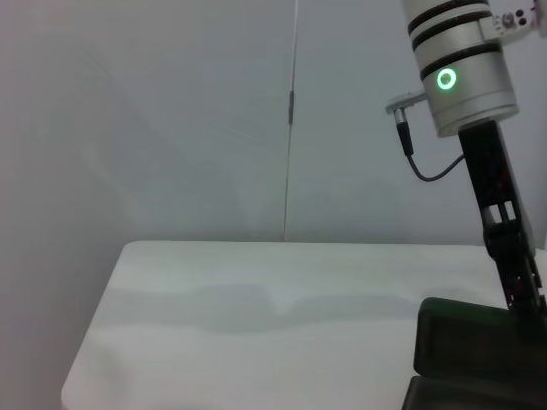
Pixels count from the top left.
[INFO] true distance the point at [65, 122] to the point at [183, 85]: 15.5 cm.
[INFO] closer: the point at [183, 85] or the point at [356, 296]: The point at [356, 296].
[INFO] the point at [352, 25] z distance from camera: 77.9 cm.
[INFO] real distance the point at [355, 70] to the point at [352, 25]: 5.6 cm.
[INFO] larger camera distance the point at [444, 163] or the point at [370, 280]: The point at [444, 163].
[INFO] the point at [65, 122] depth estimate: 76.8 cm.
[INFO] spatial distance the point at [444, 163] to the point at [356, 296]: 28.9 cm.
